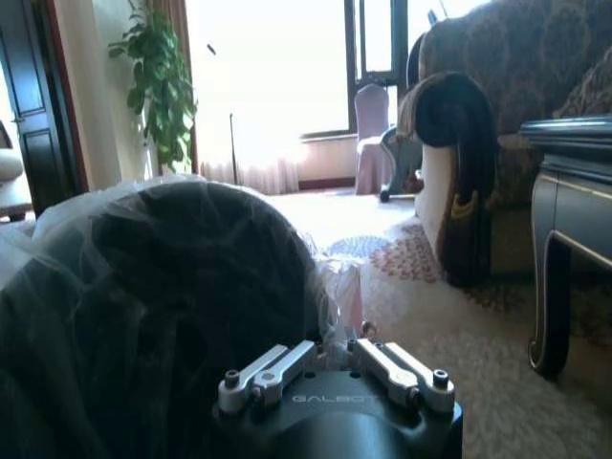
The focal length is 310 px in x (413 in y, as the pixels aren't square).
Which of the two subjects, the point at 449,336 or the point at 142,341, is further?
the point at 449,336

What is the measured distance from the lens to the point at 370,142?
3.279 meters

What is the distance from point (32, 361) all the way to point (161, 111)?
11.845ft

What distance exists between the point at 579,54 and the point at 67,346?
2.095m

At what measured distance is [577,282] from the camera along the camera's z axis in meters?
1.219

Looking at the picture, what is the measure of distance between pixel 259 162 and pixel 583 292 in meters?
3.379

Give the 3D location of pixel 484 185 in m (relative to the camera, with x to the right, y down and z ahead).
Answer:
(0.690, -0.148, 1.208)

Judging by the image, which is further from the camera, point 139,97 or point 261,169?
point 261,169

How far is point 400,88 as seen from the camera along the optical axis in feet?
11.974

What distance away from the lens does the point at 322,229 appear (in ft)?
7.407

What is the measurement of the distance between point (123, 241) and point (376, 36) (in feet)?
12.963

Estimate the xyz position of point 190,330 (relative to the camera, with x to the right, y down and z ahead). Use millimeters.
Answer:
(-77, 47, 206)

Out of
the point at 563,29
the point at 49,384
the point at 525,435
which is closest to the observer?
the point at 49,384

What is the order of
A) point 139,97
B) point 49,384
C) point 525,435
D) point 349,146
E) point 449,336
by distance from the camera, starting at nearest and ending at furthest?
point 49,384 < point 525,435 < point 449,336 < point 139,97 < point 349,146

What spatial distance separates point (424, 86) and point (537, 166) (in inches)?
18.26

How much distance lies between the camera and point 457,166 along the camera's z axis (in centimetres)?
124.5

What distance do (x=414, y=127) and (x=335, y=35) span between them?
2.947m

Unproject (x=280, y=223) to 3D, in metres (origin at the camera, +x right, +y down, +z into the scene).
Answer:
(-0.019, -0.007, 0.220)

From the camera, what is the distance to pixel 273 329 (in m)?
0.214

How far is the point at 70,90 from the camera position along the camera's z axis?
3246 millimetres

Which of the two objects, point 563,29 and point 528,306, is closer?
point 528,306

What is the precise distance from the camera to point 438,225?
1.338m

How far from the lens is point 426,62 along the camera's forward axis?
5.578 feet
